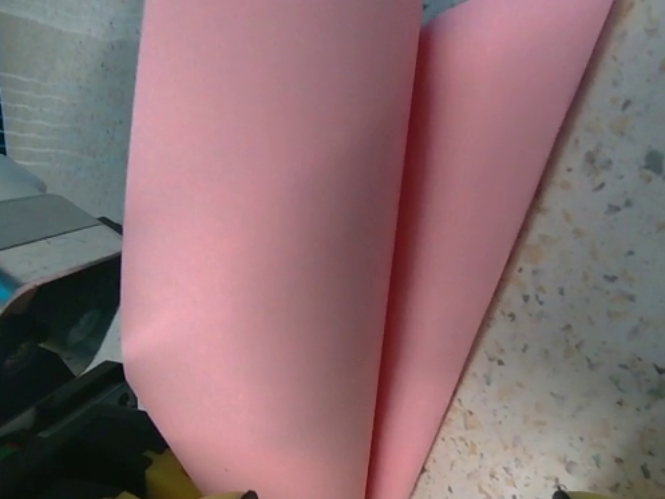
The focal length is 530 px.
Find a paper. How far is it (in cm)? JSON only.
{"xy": [270, 110], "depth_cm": 10.2}
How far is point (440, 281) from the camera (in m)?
0.119
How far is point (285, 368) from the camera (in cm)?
11.7
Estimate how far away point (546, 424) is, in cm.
10.6
